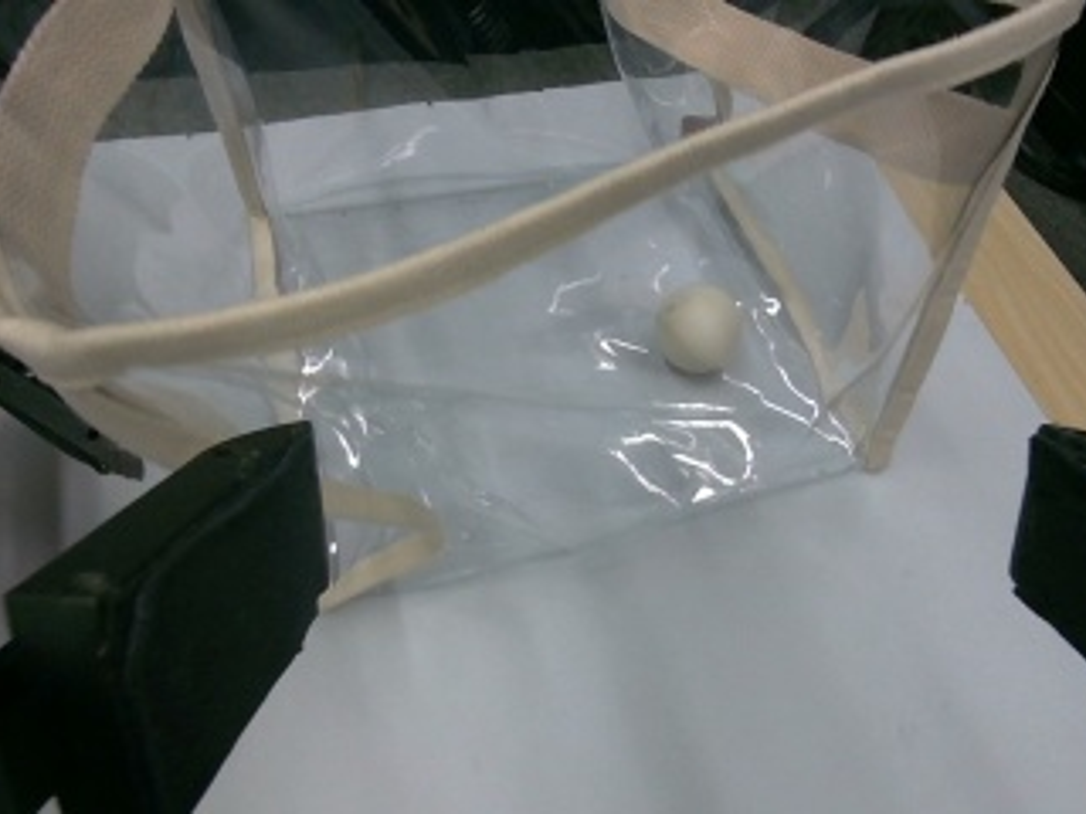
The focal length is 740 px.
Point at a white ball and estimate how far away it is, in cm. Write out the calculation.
Pixel: (700, 317)
Edge pixels: (699, 286), (699, 371)
Size in pixels = 371 - 286 = 85 px
True size ≈ 3.9 cm
Distance = focal length × true size / size in pixels = 740 × 3.9 / 85 = 34.0 cm
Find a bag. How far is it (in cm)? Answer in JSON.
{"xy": [364, 239], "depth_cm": 36.5}
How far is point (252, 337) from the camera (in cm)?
11.6
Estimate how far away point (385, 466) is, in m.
0.306
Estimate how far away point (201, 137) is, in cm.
38.5
